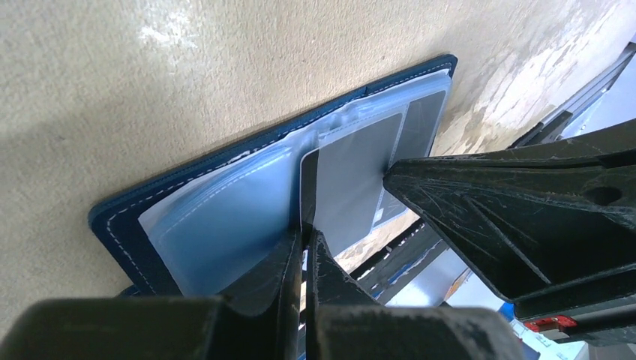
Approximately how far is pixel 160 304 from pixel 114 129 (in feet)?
0.197

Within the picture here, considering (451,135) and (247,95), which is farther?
(451,135)

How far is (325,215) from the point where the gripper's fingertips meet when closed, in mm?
14

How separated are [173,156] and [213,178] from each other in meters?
0.014

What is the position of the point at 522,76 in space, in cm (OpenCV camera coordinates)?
(15.1, -8.0, 24.2)

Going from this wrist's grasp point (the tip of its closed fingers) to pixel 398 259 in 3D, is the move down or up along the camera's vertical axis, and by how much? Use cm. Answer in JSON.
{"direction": "down", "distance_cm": 4.6}

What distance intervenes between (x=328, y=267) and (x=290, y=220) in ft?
0.145

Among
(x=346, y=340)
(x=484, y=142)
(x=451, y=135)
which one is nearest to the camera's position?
(x=346, y=340)

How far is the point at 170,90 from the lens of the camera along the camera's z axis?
0.079 meters

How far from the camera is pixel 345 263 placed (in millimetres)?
230

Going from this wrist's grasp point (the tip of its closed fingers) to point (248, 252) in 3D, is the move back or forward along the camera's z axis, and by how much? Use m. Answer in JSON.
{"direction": "back", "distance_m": 0.019}

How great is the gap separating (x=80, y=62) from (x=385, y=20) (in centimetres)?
9.3

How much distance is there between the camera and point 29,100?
2.47 inches

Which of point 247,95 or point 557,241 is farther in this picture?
point 557,241

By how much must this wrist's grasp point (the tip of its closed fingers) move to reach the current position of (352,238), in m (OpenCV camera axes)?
(0.025, 0.008, 0.040)

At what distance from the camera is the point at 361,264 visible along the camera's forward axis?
252mm

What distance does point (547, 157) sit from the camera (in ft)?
0.410

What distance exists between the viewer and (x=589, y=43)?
30.9 centimetres

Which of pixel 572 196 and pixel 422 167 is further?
pixel 422 167

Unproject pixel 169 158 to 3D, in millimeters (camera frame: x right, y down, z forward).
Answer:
(-43, -7, 90)

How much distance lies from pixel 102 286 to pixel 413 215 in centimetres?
22.1

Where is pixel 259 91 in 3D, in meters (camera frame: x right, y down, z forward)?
(-0.019, -0.027, 0.096)

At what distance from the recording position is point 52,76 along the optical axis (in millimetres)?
63

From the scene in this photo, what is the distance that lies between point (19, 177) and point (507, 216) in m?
0.158

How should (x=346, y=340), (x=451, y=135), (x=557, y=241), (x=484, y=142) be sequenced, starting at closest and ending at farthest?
1. (x=346, y=340)
2. (x=557, y=241)
3. (x=451, y=135)
4. (x=484, y=142)

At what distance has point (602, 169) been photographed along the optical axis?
11.2 cm

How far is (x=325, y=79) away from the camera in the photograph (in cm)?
11.2
